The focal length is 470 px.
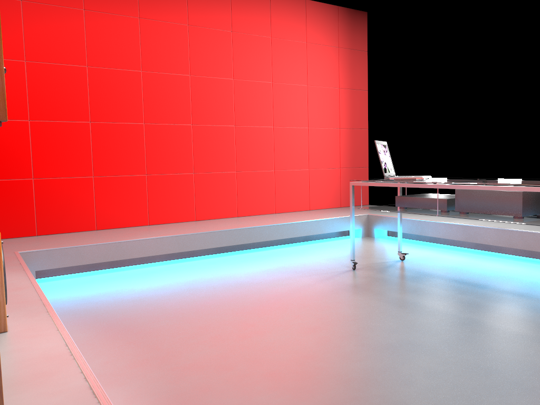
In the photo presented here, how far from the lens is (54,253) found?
11.3 ft

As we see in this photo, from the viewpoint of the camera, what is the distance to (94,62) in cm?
427

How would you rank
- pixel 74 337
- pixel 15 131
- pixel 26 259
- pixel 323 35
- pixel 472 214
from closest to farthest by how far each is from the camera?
pixel 74 337, pixel 472 214, pixel 26 259, pixel 15 131, pixel 323 35

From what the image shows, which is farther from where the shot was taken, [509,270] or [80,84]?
[80,84]

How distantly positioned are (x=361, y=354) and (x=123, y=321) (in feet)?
4.21

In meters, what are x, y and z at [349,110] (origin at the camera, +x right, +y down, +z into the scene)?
(1.02, -1.17, 5.96)

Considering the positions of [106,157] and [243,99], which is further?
[243,99]

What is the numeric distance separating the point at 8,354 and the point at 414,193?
4874 millimetres

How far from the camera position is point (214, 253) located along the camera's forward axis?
437 cm

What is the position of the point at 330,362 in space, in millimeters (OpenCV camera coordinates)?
(251, 663, 1943)

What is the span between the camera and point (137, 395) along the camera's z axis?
1.70 metres

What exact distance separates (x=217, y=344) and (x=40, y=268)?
6.19 feet

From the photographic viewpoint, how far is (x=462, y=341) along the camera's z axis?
213cm

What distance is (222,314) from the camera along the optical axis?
260 centimetres

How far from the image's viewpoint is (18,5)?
3.92 meters

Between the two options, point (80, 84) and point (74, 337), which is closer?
point (74, 337)

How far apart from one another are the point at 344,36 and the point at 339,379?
16.2ft

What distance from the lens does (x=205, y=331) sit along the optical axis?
2332 millimetres

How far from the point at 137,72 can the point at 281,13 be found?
186 cm

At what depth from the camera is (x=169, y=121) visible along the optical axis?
468 cm

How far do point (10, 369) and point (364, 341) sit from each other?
144 cm

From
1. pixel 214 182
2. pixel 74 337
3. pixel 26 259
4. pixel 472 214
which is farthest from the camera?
pixel 214 182

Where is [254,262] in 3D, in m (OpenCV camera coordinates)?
(-0.13, 0.51, 3.94)
